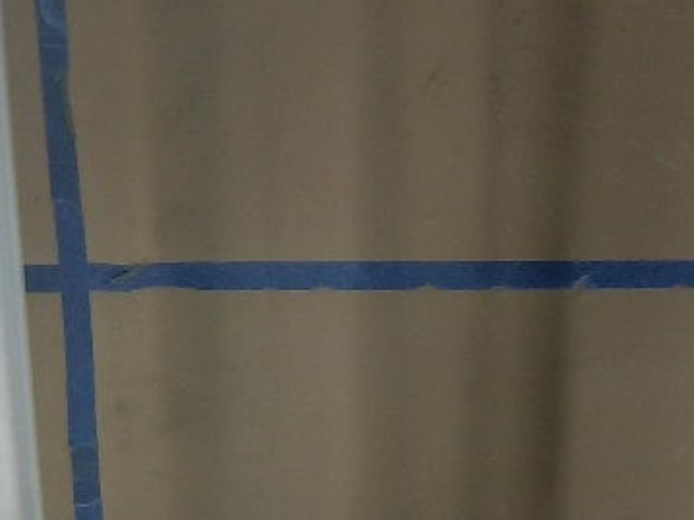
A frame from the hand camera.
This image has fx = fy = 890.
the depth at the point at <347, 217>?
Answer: 310 millimeters.
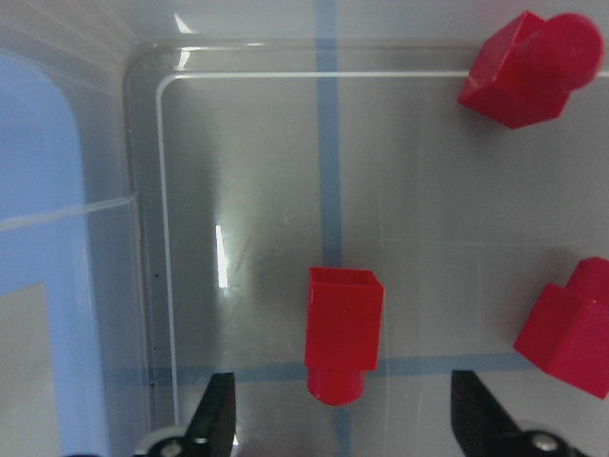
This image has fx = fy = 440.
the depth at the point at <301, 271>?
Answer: 227 millimeters.
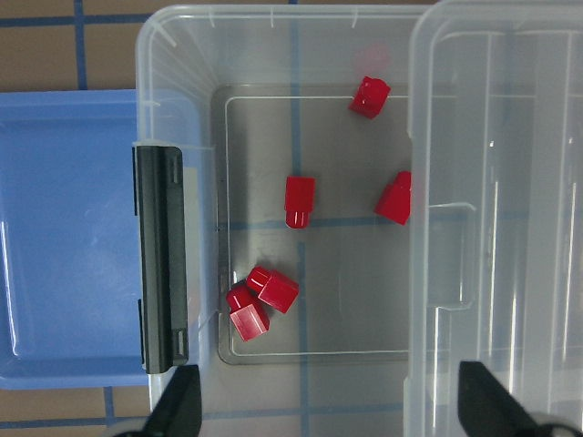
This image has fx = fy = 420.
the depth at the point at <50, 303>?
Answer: 504 millimeters.
